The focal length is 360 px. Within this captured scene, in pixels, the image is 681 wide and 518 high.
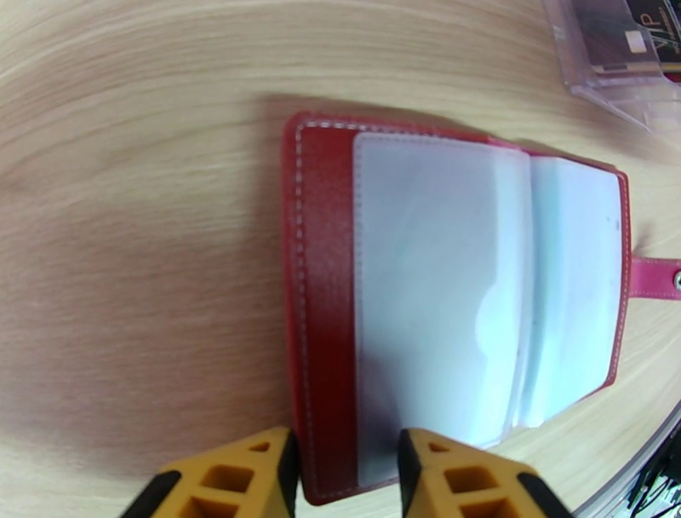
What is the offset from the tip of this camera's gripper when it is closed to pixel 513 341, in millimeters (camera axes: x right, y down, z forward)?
(51, -25, 11)

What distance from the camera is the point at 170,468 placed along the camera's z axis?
0.062m

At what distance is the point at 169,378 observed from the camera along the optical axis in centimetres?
8.4

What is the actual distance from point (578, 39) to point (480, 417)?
162mm

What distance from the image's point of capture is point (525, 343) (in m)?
0.106

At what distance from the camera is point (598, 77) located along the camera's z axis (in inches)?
4.05

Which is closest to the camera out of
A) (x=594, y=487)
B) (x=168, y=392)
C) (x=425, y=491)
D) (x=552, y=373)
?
(x=425, y=491)

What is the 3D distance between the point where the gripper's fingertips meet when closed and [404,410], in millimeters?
17

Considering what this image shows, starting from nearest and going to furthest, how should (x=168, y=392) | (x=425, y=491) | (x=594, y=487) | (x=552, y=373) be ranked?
(x=425, y=491) → (x=168, y=392) → (x=552, y=373) → (x=594, y=487)

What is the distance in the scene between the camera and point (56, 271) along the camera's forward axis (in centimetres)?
7.2

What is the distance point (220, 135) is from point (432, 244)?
5.9 centimetres

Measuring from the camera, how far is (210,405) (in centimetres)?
8.8

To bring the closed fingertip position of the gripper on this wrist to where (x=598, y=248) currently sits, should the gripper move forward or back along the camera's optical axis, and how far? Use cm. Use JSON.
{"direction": "forward", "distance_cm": 2.2}

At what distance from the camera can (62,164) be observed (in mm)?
69

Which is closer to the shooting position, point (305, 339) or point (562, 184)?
point (305, 339)

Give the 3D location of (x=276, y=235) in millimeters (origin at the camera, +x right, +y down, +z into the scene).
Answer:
(-17, -8, 88)

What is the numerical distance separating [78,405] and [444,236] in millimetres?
116

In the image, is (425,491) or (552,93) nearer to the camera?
(425,491)

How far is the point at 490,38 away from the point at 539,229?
70 millimetres

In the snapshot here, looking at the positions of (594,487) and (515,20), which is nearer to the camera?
(515,20)

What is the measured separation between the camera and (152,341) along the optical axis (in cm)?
8.2

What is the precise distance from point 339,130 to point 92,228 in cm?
6.7

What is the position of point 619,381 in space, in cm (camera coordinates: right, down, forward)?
(16.1, 6.7, 14.8)

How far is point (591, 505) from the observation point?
17.8 cm

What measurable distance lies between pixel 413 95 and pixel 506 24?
0.061 m

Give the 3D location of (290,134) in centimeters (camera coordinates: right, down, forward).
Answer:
(-1.1, -2.8, 7.3)

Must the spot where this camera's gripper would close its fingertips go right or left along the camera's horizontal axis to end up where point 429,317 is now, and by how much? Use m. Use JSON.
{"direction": "right", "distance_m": 0.020}
